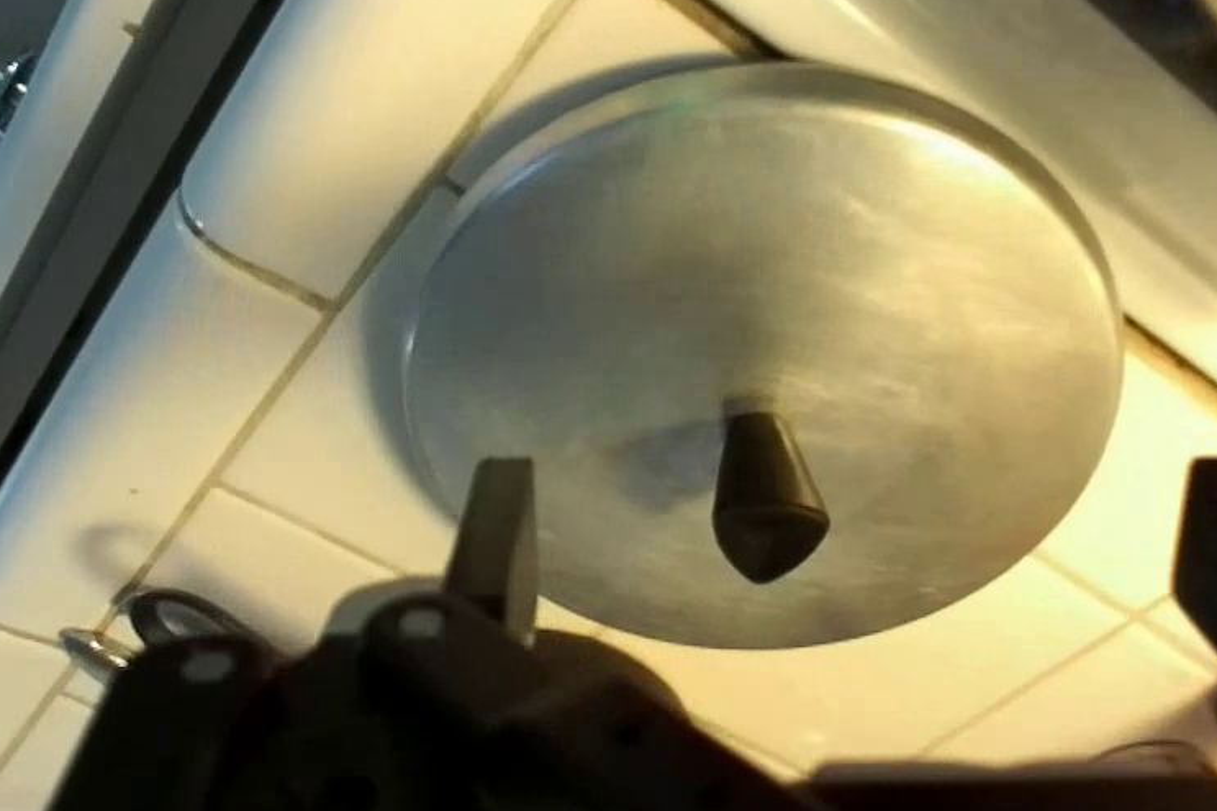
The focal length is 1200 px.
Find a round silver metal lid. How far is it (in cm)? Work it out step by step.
Pixel: (770, 243)
Edges: (407, 355), (1121, 355)
Apparent size = 1121 - 407 = 714 px
True size ~ 14.5 cm
Depth = focal length * true size / apparent size = 1200 * 14.5 / 714 = 24.4 cm
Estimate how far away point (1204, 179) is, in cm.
24.9
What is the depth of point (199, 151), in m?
0.253
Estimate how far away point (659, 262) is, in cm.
23.1
